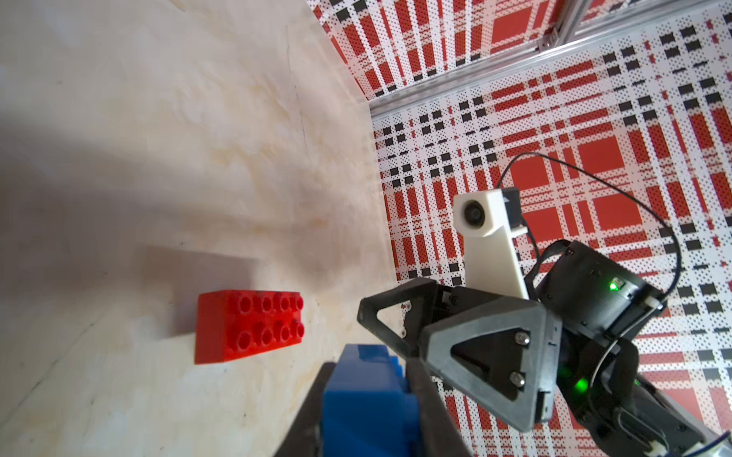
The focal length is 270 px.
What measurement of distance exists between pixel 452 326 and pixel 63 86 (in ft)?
0.693

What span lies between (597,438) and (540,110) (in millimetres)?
616

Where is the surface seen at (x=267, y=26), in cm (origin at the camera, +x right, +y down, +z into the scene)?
(-10.6, -20.5, 28.9)

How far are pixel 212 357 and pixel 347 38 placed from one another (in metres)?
0.569

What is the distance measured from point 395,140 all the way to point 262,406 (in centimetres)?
64.9

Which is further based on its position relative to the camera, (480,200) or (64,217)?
(480,200)

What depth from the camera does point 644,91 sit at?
0.555 metres

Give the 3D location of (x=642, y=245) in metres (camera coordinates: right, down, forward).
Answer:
(0.558, 0.031, 0.539)

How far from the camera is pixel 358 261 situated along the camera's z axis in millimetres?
415

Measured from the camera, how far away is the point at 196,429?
148mm

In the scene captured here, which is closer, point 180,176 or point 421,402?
point 421,402

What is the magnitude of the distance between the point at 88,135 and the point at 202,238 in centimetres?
6.9

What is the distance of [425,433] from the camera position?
67 mm

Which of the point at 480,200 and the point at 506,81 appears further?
the point at 506,81

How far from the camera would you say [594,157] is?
57.5 cm

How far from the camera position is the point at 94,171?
125 mm

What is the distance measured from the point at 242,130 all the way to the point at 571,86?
71.8 cm

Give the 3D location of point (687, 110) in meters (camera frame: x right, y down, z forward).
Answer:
(0.648, -0.223, 0.529)

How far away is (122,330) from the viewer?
0.125 m

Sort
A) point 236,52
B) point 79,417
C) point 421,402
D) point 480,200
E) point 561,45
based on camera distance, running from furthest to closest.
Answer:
point 561,45 → point 236,52 → point 480,200 → point 79,417 → point 421,402

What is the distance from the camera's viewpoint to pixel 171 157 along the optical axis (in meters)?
0.161

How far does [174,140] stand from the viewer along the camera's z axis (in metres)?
0.164

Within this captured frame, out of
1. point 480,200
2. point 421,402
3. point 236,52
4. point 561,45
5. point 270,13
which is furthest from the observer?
point 561,45
